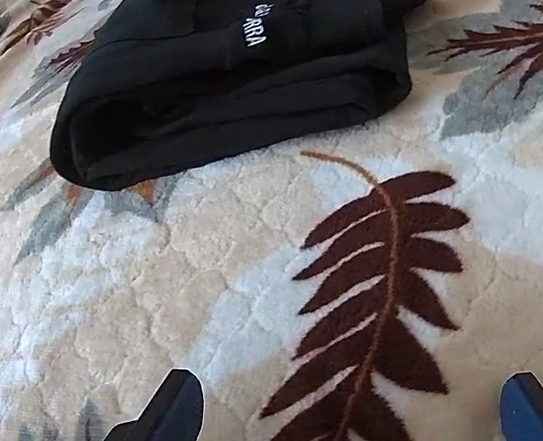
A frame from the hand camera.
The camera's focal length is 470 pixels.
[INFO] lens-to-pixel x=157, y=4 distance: 24.0 cm.
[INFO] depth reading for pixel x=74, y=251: 22.2 cm.
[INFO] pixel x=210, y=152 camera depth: 21.6 cm.
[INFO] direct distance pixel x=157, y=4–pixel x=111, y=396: 20.0 cm.
